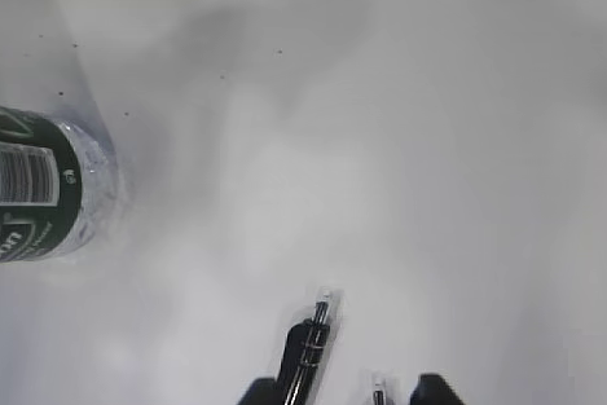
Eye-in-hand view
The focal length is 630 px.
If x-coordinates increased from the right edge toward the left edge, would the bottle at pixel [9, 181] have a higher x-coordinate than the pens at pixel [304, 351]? yes
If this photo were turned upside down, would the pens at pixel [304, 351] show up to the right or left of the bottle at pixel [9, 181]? left
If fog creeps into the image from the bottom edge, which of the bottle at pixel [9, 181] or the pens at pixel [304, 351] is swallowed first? the pens
